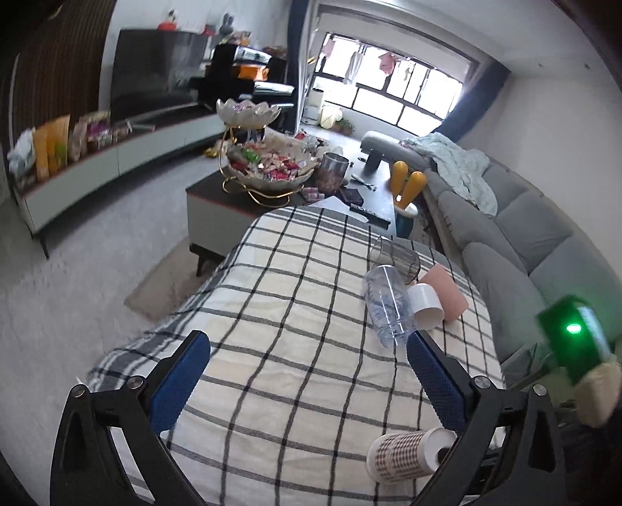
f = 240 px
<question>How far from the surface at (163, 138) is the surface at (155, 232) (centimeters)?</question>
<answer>79.0</answer>
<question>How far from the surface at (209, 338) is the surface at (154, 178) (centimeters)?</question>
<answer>169.4</answer>
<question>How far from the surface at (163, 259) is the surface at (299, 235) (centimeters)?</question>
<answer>79.8</answer>
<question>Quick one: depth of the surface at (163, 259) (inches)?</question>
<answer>37.4</answer>
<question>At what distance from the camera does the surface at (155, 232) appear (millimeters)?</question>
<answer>1055</answer>
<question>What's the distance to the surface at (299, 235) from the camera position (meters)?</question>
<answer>0.485</answer>
